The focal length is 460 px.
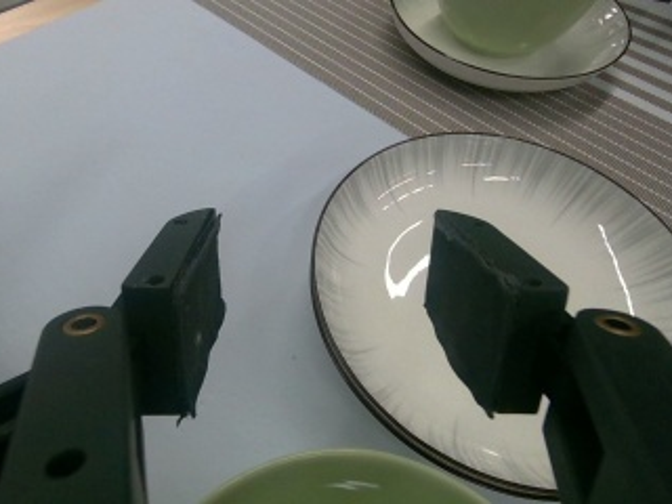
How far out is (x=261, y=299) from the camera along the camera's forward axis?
0.239 meters

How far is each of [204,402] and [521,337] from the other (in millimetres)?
166

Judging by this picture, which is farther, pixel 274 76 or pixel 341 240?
pixel 274 76

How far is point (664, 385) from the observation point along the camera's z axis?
6.4cm

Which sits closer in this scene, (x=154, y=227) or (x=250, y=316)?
(x=250, y=316)

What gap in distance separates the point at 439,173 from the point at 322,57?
0.515 feet

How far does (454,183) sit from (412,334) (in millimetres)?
95

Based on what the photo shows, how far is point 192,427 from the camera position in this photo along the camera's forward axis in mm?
200

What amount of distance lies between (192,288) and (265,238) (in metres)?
0.179

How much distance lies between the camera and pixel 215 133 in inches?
11.91

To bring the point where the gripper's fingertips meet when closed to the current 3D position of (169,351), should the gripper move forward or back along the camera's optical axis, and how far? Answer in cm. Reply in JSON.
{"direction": "back", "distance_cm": 3.8}

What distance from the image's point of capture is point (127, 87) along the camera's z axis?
1.051 ft

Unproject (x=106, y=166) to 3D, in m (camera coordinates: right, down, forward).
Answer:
(-0.147, -0.054, 0.278)

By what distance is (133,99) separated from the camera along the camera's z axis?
31.4cm

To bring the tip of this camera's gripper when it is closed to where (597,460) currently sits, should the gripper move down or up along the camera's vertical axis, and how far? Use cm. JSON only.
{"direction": "down", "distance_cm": 2.2}

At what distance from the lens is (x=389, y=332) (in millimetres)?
222

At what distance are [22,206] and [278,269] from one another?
160 mm

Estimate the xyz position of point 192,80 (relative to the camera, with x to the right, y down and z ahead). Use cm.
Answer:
(-10.7, -12.8, 33.0)

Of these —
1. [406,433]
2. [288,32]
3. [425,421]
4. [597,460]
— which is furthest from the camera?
[288,32]

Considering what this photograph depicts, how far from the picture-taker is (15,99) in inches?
11.97

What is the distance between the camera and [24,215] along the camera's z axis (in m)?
0.252

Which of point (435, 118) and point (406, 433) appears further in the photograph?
point (435, 118)

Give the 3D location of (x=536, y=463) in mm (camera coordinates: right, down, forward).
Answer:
(80, 85, 190)

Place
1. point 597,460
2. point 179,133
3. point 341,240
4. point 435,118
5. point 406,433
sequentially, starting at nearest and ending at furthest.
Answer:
point 597,460 < point 406,433 < point 341,240 < point 179,133 < point 435,118

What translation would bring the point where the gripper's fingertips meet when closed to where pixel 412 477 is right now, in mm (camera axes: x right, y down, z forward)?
(23, 58, 20)

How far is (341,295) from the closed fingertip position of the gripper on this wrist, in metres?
0.107

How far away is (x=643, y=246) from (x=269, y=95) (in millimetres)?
247
